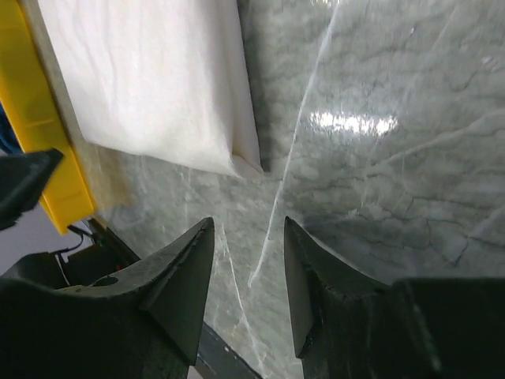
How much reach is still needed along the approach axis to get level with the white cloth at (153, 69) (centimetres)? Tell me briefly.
Something like 6.3 centimetres.
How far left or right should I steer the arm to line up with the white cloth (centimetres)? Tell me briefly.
Approximately 4.8 centimetres left.
